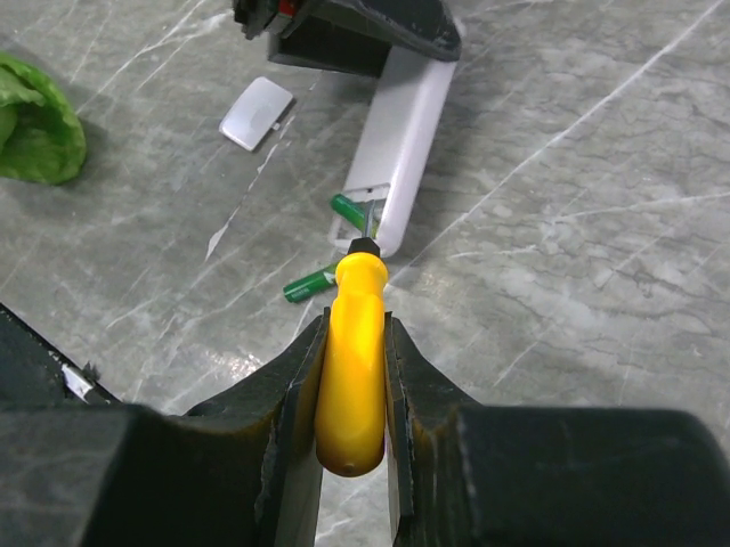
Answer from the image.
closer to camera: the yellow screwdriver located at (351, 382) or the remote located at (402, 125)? The yellow screwdriver
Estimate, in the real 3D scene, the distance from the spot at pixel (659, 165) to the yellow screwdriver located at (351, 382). 21.3 centimeters
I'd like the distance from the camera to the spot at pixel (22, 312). 31.4 centimeters
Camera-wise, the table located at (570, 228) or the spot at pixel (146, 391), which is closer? The table located at (570, 228)
